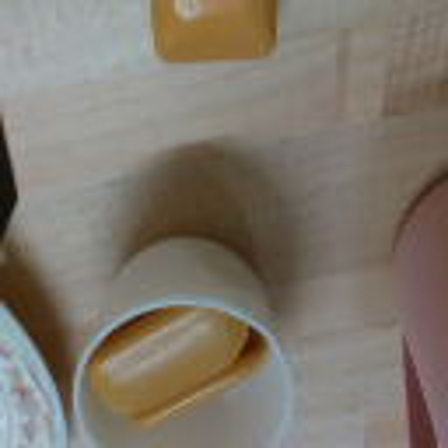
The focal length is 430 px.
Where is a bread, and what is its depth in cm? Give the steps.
Position in the image: (211, 26)
Edge pixels: (155, 31), (274, 31)
Apparent size = 274 − 155 = 119 px
Physical size ≈ 4.2 cm
Distance from the camera = focal length × physical size ÷ apparent size = 430 × 4.2 ÷ 119 = 15.2 cm
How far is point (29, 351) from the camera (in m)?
0.225
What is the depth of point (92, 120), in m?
0.188
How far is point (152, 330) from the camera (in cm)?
19.5
